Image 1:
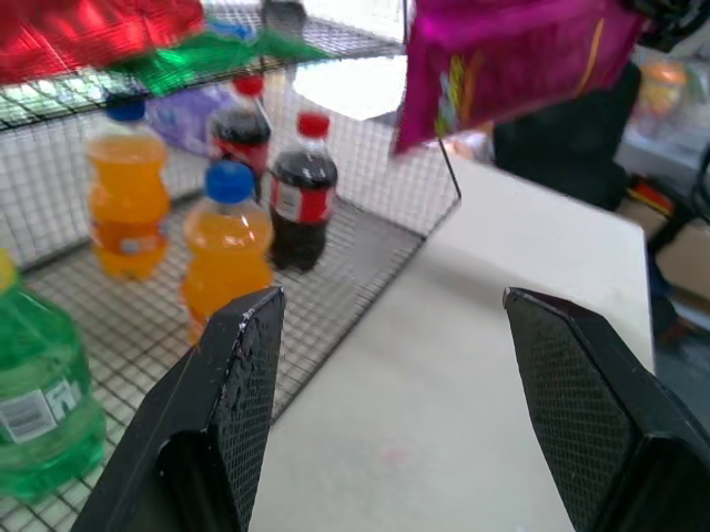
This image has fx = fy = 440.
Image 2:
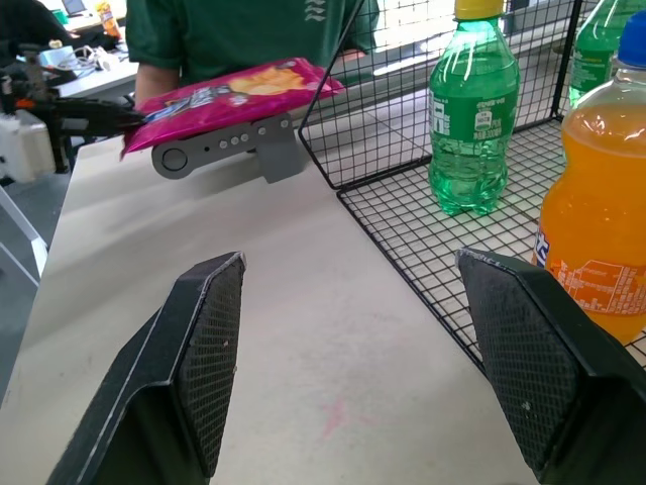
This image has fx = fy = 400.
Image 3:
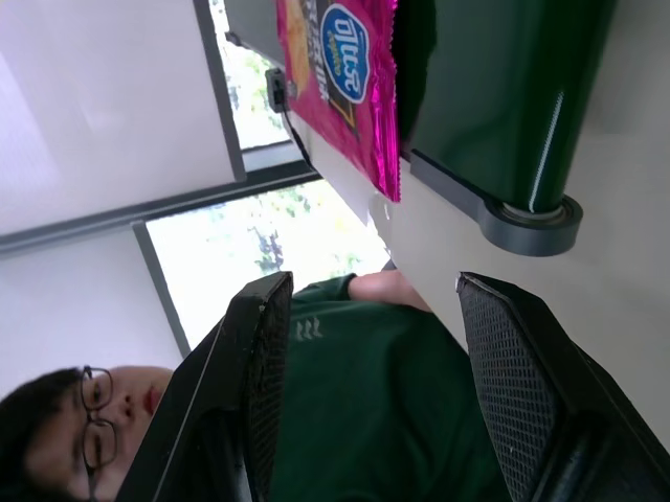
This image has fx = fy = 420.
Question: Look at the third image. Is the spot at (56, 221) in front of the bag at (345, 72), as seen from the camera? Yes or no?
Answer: No

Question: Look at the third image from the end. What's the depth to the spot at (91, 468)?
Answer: Roughly 0.262 m from the viewpoint.

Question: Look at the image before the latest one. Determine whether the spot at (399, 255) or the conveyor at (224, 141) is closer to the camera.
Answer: Closer: the spot at (399, 255)

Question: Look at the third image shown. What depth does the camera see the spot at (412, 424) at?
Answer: Looks like 0.549 m.

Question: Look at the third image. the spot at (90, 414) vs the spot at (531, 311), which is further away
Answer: The farther one is the spot at (90, 414).

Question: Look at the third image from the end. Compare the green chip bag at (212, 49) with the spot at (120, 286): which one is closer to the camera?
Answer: The green chip bag at (212, 49), it seems.

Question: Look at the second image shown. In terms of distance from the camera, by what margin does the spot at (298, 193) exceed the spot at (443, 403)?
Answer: The spot at (298, 193) sits 0.201 m further back.

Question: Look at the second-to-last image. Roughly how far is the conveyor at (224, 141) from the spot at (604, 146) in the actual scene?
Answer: It comes to 0.316 m.

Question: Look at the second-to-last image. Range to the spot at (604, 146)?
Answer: I'd say 0.168 m.

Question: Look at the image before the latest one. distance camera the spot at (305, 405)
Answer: Approximately 0.223 m.

